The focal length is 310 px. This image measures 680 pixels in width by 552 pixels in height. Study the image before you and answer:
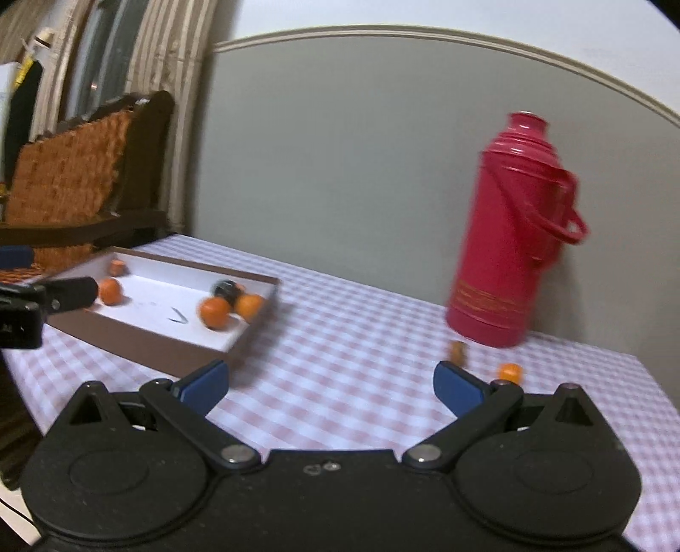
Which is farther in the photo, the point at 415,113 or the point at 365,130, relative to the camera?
the point at 365,130

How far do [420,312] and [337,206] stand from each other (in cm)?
28.4

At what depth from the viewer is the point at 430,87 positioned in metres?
0.51

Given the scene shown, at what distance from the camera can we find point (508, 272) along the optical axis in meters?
0.41

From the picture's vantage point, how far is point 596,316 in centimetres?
48.3

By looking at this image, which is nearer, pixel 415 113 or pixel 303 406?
pixel 303 406

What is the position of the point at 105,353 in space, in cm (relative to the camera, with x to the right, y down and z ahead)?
(-25.6, 7.5, 28.2)

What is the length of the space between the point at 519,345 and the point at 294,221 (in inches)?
20.92

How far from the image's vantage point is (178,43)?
62.4 cm

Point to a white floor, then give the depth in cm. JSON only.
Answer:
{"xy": [152, 301], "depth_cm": 41.3}

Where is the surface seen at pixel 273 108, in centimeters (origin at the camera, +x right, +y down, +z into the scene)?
(-14.0, -42.1, 65.3)

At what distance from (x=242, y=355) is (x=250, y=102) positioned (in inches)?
25.16

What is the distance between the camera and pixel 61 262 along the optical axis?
708 mm

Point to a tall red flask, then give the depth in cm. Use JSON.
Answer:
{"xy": [508, 234], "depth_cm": 40.0}

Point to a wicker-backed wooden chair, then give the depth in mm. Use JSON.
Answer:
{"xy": [72, 178], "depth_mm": 712}

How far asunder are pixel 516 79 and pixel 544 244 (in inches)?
13.85

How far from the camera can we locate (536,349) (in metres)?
0.45

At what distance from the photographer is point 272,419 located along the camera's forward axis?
10.18 inches

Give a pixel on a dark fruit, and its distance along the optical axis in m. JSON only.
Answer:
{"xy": [225, 289], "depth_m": 0.415}

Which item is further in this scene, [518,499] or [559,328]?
[559,328]

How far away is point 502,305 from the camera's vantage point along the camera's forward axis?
427 millimetres
